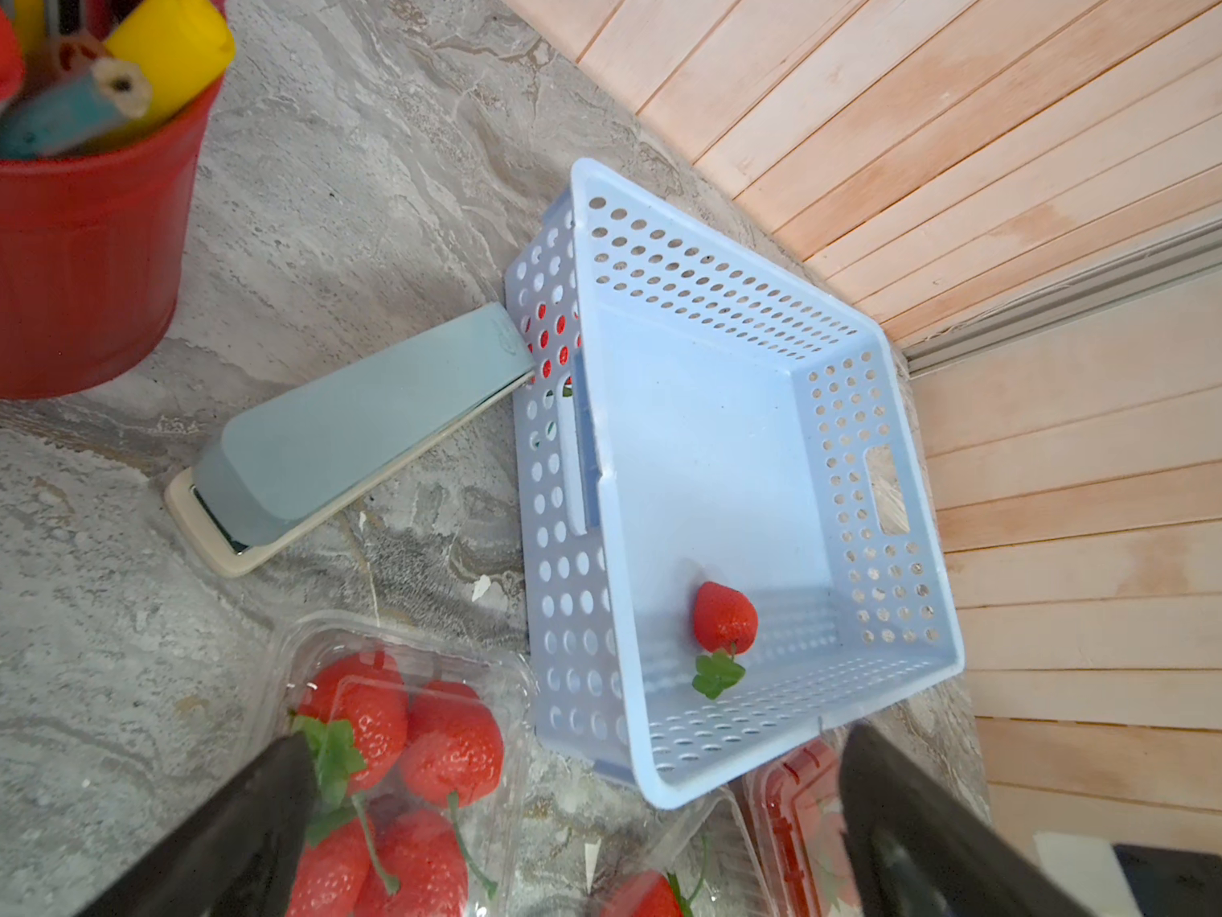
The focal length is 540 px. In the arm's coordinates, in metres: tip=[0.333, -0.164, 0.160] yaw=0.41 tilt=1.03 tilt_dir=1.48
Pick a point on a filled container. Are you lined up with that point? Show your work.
Filled container: at (400, 770)
Spot straight below the gripper: (363, 720)
Error right in the image ≈ 0.016 m
Error up in the image ≈ -0.015 m
Image right, in the arm's axes = (cos(yaw), sin(yaw)) = (cos(0.41), sin(0.41)) = (0.917, 0.399)
Image up, in the arm's axes = (-sin(yaw), cos(yaw)) = (-0.399, 0.917)
Move = error right × image right + error up × image up = 0.016 × (0.917, 0.399) + (-0.015) × (-0.399, 0.917) = (0.021, -0.007) m
Goal = tip + move = (0.333, -0.164) + (0.021, -0.007) = (0.354, -0.171) m
Length of the move = √(0.021² + (-0.007)²) = 0.022 m
Lined up (within 0.02 m)? 0.022 ≥ 0.02, so no
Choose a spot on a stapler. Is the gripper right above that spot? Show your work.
Stapler: at (352, 428)
Spot straight below the gripper: (363, 720)
Error right in the image ≈ -0.023 m
Error up in the image ≈ 0.080 m
Image right, in the arm's axes = (cos(yaw), sin(yaw)) = (cos(0.41), sin(0.41)) = (0.917, 0.399)
Image up, in the arm's axes = (-sin(yaw), cos(yaw)) = (-0.399, 0.917)
Move = error right × image right + error up × image up = -0.023 × (0.917, 0.399) + 0.080 × (-0.399, 0.917) = (-0.053, 0.064) m
Goal = tip + move = (0.333, -0.164) + (-0.053, 0.064) = (0.280, -0.100) m
Length of the move = √((-0.053)² + 0.064²) = 0.083 m
Lined up (within 0.02 m)? 0.083 ≥ 0.02, so no
